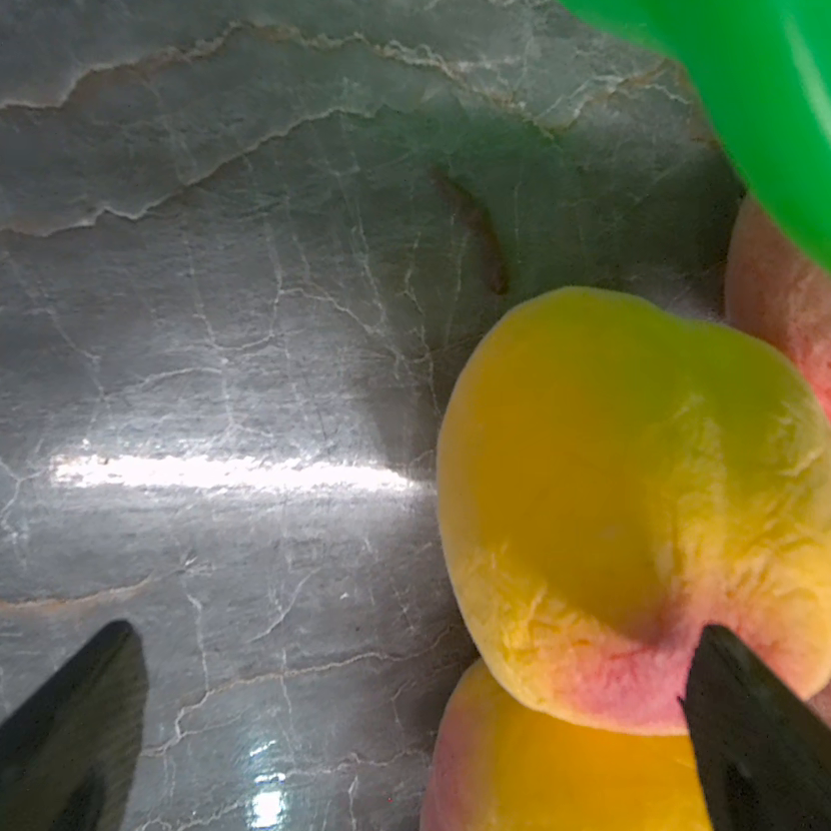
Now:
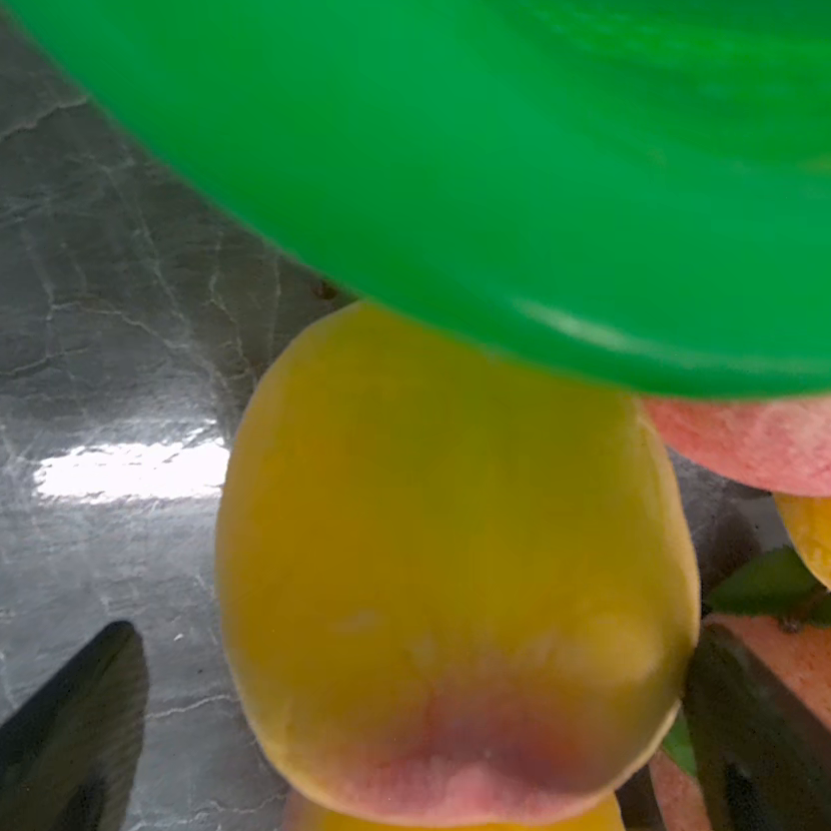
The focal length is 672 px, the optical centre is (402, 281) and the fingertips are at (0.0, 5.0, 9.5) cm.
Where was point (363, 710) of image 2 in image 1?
[606, 607]
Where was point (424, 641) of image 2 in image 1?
[663, 551]
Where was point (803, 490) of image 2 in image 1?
out of view
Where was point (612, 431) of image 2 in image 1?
[798, 402]
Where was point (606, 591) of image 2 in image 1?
[804, 528]
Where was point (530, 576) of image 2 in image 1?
[747, 507]
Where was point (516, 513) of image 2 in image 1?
[739, 462]
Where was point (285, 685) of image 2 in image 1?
[536, 582]
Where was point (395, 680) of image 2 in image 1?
[636, 584]
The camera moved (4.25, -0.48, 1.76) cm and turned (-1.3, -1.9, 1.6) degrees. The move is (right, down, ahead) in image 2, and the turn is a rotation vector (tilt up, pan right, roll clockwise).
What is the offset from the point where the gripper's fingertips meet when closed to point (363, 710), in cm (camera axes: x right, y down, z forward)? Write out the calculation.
In image 1: (606, 607)
Lens distortion: small
Corrected for the turn = (606, 607) rotated by (1.3, 1.9, -1.6) degrees = (637, 586)
Disparity in x = 637 − 363 = 274 px
Pixels from centre = 637 − 402 = 235 px
Depth = (focal length × move right − pixels from centre × move ahead) ÷ disparity = (672 × 4.25 − 235 × 1.76) ÷ 274 = (2856 − 413.6) ÷ 274 = 2442.4 ÷ 274 = 8.9 cm
Right of the camera ≈ -0.5 cm
Down from the camera ≈ 5.4 cm
From the fingertips = (right, down, depth) − fingertips = (-0.5, 5.4, 8.9) − (0.0, 5.0, 9.5) = (-0.5, 0.4, -0.6) cm
Is that point where the fingertips would close? yes
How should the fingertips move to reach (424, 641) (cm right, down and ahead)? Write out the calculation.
In image 1: (663, 551)
Lens distortion: small
Corrected for the turn = (663, 551) rotated by (1.3, 1.9, -1.6) degrees = (694, 529)
Disparity in x = 694 − 424 = 270 px
Pixels from centre = 694 − 402 = 292 px
Depth = (focal length × move right − pixels from centre × move ahead) ÷ disparity = (672 × 4.25 − 292 × 1.76) ÷ 270 = (2856 − 513.92) ÷ 270 = 2342.08 ÷ 270 = 8.7 cm
Right of the camera ≈ 0.3 cm
Down from the camera ≈ 4.4 cm
From the fingertips = (right, down, depth) − fingertips = (0.3, 4.4, 8.7) − (0.0, 5.0, 9.5) = (0.3, -0.6, -0.8) cm
Is that point where the fingertips would close? yes
